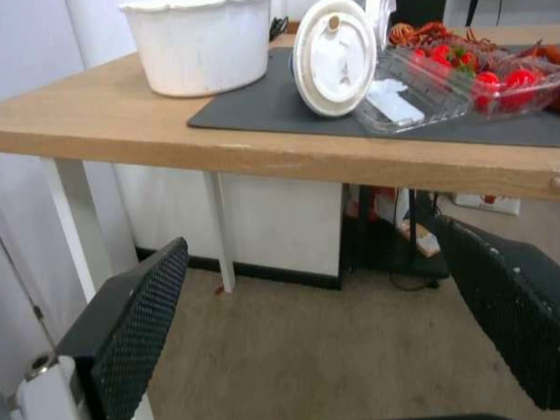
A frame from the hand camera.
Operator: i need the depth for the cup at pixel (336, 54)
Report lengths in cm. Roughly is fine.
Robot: about 30 centimetres
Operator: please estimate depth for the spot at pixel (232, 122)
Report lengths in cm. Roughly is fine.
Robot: about 34 centimetres
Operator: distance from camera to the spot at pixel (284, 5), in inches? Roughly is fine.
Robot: about 32 inches
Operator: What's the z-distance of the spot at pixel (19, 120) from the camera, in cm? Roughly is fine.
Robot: about 40 centimetres
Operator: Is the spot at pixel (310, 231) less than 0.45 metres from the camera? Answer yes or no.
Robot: no
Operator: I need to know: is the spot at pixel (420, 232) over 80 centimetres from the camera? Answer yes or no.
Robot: yes
